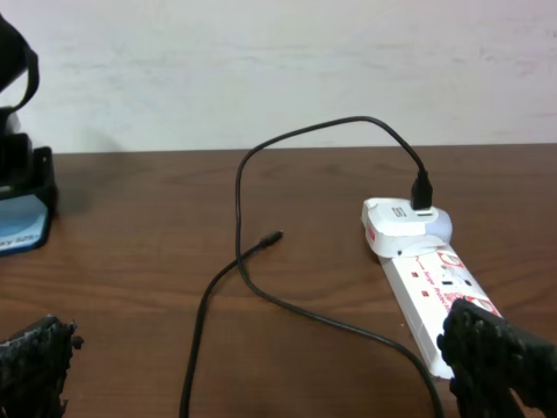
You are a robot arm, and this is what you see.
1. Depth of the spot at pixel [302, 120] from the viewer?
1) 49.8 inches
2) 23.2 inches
2)
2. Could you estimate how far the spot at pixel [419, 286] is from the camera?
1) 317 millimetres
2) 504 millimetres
1)
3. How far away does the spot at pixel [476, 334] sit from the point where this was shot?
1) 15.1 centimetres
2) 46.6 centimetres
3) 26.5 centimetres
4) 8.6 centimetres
4)
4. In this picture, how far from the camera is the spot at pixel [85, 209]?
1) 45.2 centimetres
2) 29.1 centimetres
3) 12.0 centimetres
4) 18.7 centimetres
1)
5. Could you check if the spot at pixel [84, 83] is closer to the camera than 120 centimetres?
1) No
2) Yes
2)
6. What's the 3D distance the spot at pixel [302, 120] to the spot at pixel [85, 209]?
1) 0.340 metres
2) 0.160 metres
1)
